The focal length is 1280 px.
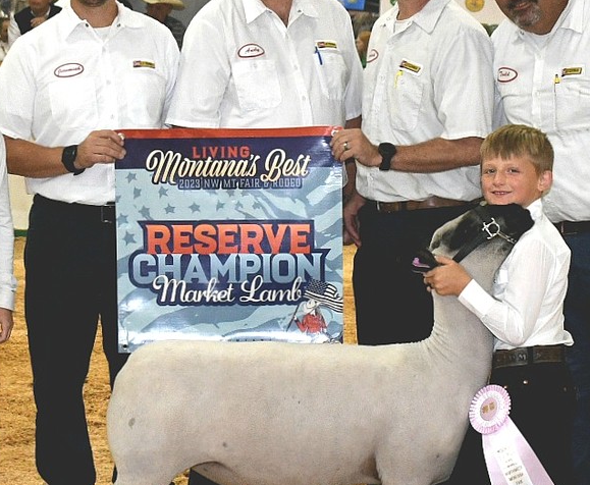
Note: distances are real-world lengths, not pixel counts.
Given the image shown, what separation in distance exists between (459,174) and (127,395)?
1478 mm

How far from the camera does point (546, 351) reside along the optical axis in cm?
361

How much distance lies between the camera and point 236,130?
13.0 ft

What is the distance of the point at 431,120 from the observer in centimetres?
439

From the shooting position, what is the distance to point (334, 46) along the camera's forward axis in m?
4.53

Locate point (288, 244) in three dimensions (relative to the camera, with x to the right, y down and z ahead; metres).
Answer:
(-0.02, 0.00, 3.96)

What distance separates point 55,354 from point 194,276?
2.46 feet

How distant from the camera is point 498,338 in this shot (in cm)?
365

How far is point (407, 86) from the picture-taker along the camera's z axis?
173 inches

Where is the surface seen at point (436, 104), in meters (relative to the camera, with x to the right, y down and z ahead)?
(0.48, -0.47, 4.37)

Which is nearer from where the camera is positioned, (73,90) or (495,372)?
(495,372)

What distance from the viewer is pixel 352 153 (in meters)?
4.00

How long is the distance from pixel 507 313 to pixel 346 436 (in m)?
0.57

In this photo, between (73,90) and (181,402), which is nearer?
(181,402)

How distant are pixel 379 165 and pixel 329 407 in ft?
3.05

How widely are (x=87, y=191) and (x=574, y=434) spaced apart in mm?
1873

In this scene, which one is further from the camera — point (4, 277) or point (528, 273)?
point (4, 277)

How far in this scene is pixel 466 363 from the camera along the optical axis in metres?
3.63

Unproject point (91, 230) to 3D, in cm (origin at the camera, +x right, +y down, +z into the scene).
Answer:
(-69, -4, 433)

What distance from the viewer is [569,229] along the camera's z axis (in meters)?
4.17

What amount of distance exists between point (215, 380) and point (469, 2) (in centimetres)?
1287
